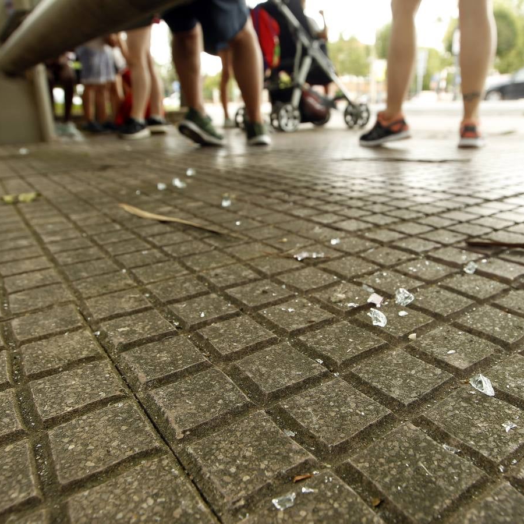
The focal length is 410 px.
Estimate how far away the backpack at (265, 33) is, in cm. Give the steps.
Endpoints: (259, 4), (275, 67)
Actual size ≈ 30.0 cm
Size in pixels = √((275 - 259)² + (67 - 4)²) = 65 px
Distance = focal length × actual size / size in pixels = 410 × 30.0 / 65 = 189.2 cm
